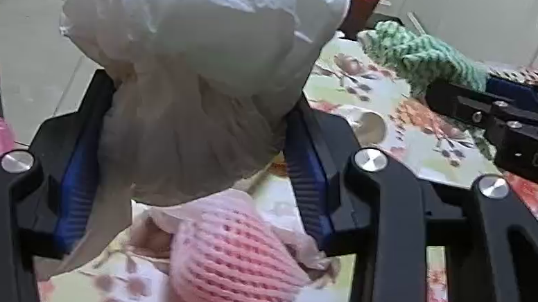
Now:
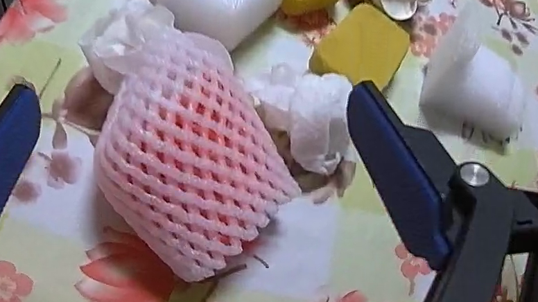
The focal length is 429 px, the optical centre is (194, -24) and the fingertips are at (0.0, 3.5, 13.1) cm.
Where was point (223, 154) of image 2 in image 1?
[263, 260]
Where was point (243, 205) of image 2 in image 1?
[280, 289]
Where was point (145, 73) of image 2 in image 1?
[205, 217]
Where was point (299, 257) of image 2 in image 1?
out of view
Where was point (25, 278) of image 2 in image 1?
out of view
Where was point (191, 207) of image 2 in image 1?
[248, 294]
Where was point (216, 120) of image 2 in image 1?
[255, 241]
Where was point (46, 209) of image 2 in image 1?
out of view
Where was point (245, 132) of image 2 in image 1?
[273, 247]
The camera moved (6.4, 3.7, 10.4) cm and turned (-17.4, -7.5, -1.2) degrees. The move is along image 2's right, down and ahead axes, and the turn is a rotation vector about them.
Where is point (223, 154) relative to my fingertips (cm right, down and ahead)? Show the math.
In image 1: (263, 260)
Lens distortion: too large to triangulate
Estimated depth: about 16.6 cm
Right of the camera: about 1.2 cm
Down from the camera: about 7.4 cm
Offset = (right, down, depth) - fingertips = (1.2, 7.4, 16.6) - (0.0, 3.5, 13.1) = (1.2, 3.9, 3.5) cm
Would the fingertips close on that exact spot? no
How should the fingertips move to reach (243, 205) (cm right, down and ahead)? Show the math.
In image 1: (280, 289)
Lens distortion: too large to triangulate
Estimated depth: about 16.0 cm
Right of the camera: about 2.1 cm
Down from the camera: about 9.6 cm
Offset = (right, down, depth) - fingertips = (2.1, 9.6, 16.0) - (0.0, 3.5, 13.1) = (2.1, 6.1, 2.9) cm
Would the fingertips close on that exact spot? no
